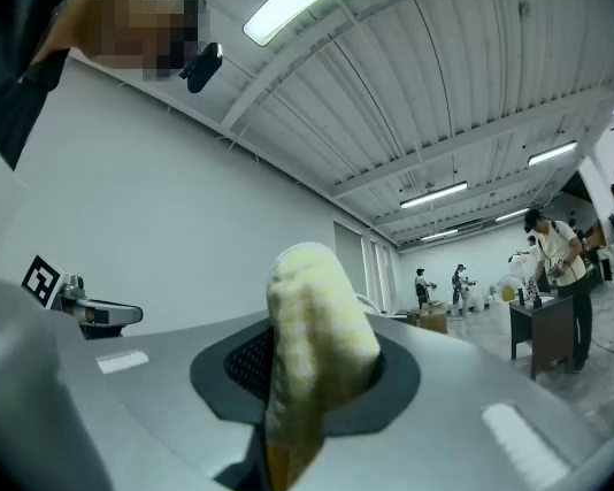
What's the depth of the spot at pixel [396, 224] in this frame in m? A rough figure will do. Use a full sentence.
From the lens, the spot at pixel [396, 224] is about 4.3 m away.
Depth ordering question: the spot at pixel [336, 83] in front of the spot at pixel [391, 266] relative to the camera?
yes
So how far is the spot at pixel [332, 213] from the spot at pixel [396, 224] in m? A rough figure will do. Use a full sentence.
Measured in 3D, the distance from the spot at pixel [332, 213] to the spot at pixel [396, 224] is 2.3 m.
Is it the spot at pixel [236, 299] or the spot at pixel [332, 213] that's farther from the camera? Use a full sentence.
Of the spot at pixel [236, 299] and the spot at pixel [332, 213], the more remote from the camera is the spot at pixel [332, 213].
